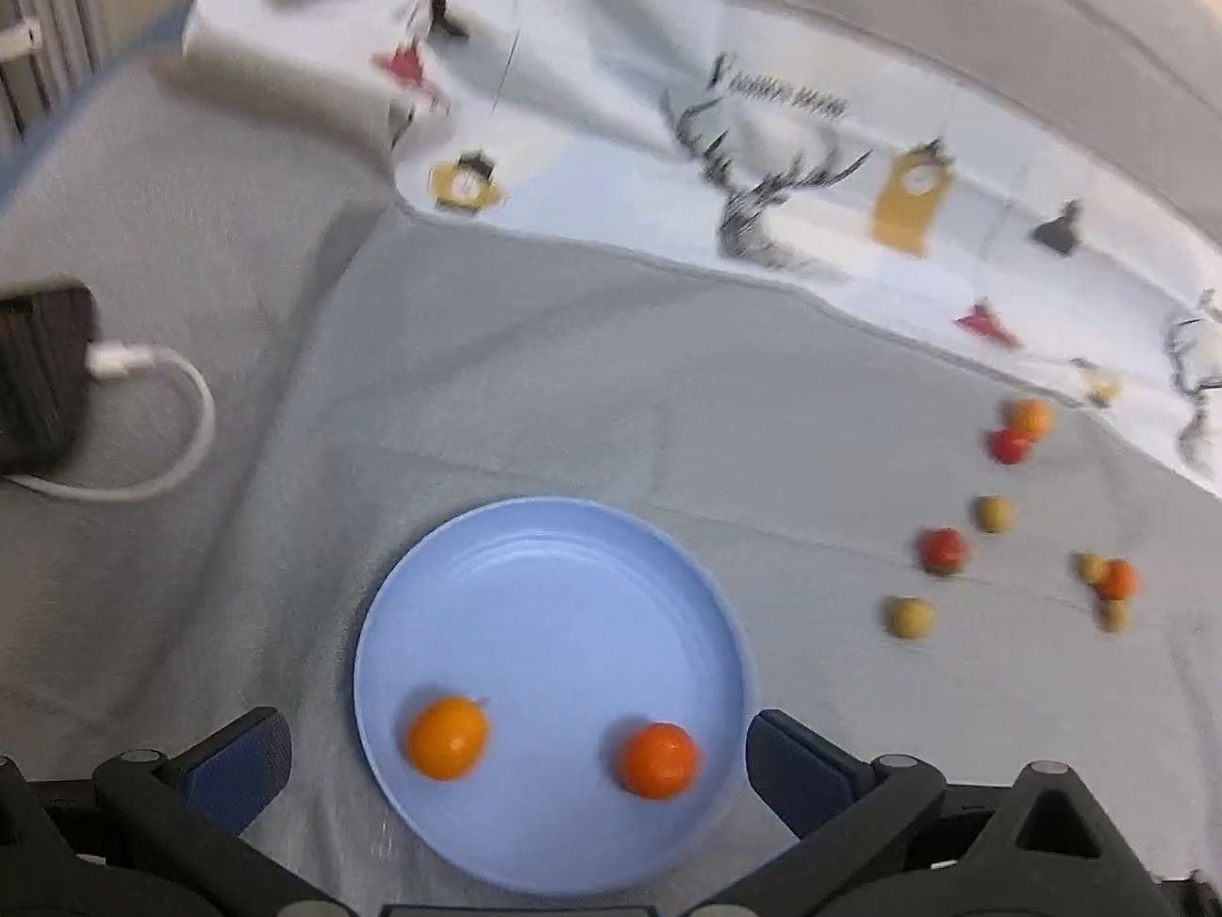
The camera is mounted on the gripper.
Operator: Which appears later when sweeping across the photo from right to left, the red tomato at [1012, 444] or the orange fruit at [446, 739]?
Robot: The orange fruit.
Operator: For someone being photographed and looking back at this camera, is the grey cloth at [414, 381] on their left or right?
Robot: Right.
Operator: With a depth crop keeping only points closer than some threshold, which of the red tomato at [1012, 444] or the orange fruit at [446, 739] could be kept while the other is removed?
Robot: The orange fruit.
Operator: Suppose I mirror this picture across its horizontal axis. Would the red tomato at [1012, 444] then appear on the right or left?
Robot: Right.
